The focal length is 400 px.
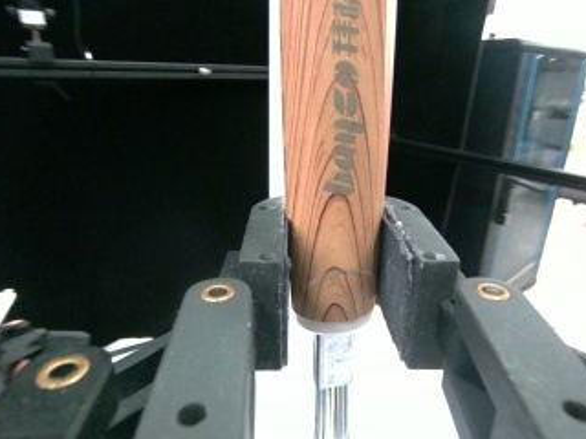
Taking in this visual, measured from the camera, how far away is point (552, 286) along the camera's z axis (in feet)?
6.72

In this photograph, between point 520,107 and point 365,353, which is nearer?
point 365,353

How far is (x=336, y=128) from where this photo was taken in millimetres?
85

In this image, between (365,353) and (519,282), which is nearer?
(365,353)

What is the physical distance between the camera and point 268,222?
0.307ft

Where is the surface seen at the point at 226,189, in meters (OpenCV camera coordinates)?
(-0.205, -0.094, 1.241)

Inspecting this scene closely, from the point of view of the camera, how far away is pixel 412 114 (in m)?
1.38

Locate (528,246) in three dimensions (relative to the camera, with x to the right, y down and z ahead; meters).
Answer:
(1.131, 0.127, 1.859)

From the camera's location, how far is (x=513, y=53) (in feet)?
4.06

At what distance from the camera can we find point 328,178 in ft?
0.29

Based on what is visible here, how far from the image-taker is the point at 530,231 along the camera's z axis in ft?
5.92

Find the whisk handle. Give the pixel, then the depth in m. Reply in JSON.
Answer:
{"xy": [337, 138], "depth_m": 0.086}

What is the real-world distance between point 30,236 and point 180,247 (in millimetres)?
375

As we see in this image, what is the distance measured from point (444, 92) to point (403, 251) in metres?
1.36

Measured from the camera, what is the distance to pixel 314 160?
8.8cm

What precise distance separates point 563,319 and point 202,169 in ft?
5.65

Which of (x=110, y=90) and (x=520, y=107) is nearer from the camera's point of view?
(x=110, y=90)

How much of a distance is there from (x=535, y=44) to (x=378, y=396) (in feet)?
4.36
